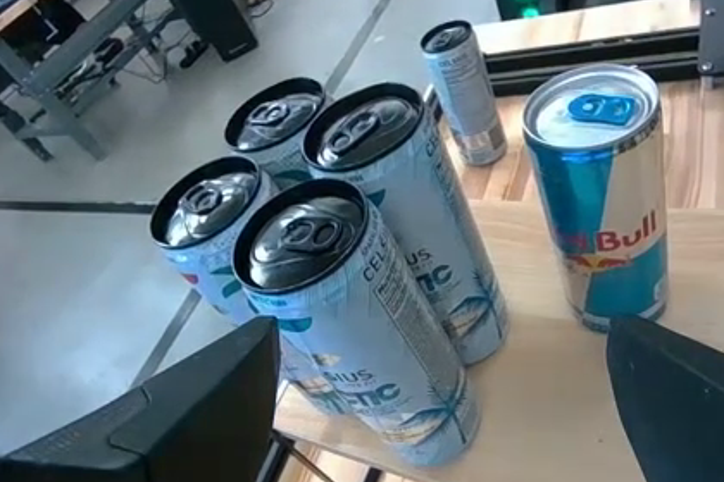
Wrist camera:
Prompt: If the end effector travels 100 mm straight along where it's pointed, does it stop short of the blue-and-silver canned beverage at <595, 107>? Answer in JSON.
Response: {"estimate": true}

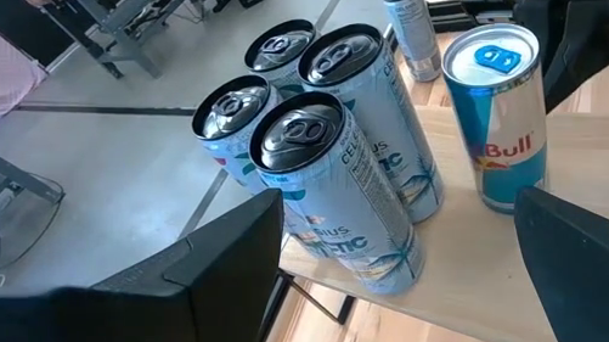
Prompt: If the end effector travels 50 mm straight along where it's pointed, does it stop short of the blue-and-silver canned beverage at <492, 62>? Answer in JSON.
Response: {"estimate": true}

